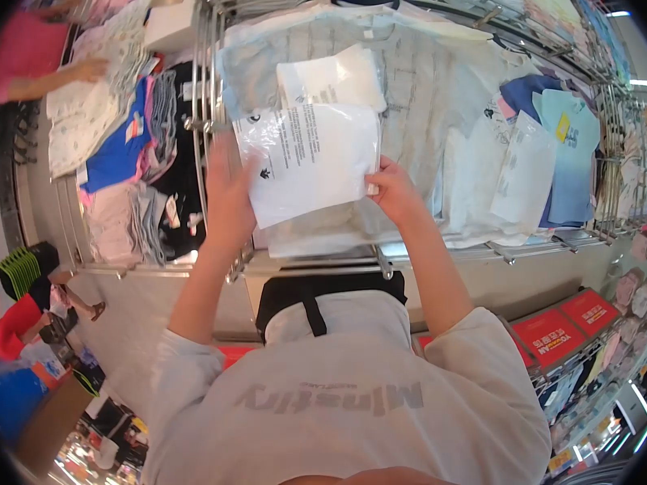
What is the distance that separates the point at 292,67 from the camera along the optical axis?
486mm

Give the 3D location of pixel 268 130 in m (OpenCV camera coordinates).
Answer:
(-0.080, -0.164, 0.332)

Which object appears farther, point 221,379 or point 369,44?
point 369,44

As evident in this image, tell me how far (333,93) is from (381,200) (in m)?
0.300

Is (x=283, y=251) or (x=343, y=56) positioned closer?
(x=343, y=56)

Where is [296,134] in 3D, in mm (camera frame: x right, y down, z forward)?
(-41, -164, 352)

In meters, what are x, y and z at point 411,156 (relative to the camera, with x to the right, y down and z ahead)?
(0.224, -0.217, 0.576)

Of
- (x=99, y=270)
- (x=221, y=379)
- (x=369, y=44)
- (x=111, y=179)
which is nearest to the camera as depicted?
(x=221, y=379)

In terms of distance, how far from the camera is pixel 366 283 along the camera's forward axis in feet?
2.032

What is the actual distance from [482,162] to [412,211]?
37.7cm

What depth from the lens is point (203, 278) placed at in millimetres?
344

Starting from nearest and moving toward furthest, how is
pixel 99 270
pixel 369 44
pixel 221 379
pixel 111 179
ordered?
pixel 221 379 < pixel 369 44 < pixel 111 179 < pixel 99 270

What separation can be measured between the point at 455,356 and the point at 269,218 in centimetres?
35.0

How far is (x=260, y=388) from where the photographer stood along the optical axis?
286 millimetres

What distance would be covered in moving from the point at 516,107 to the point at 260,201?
748 millimetres

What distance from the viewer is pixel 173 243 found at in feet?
1.930

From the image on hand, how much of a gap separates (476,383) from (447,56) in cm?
65.9

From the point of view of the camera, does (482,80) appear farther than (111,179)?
No

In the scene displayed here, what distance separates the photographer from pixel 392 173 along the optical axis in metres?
0.413

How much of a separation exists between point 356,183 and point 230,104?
0.388 m

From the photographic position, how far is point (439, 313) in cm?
39.9

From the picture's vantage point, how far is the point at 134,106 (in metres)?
0.429

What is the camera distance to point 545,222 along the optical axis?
1.887 ft
